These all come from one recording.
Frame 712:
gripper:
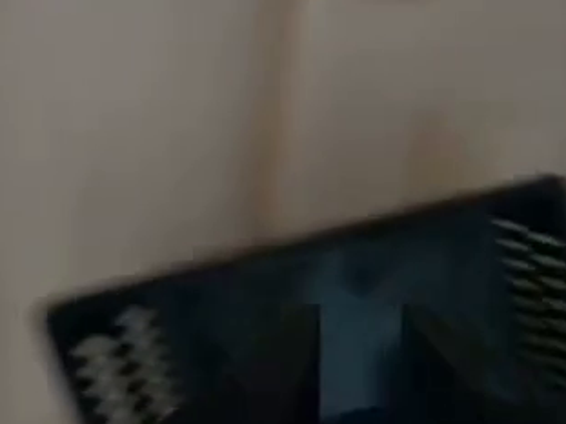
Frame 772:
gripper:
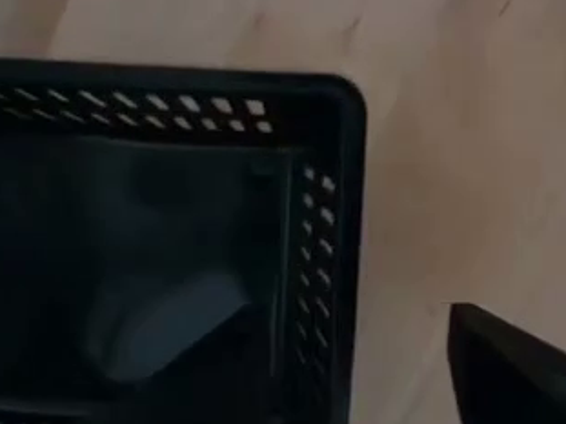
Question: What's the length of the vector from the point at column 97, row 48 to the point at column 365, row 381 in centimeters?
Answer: around 12.2 cm

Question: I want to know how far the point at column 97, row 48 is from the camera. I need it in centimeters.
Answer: around 16.2 cm

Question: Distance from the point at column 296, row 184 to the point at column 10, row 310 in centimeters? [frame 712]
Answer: around 12.0 cm

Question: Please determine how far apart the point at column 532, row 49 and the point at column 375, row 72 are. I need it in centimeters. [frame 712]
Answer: around 5.2 cm

